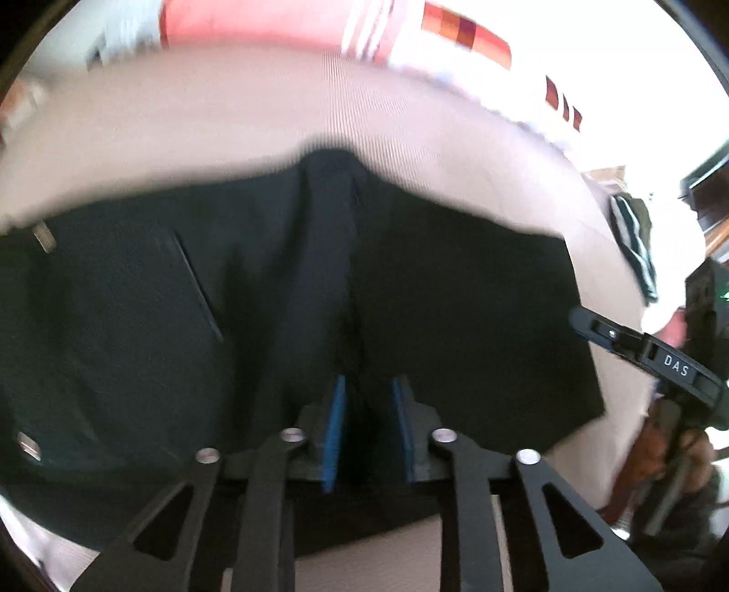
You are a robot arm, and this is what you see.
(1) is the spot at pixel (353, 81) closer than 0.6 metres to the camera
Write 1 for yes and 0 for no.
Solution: 1
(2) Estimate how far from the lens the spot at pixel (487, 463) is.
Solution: Somewhere near 0.067 metres.
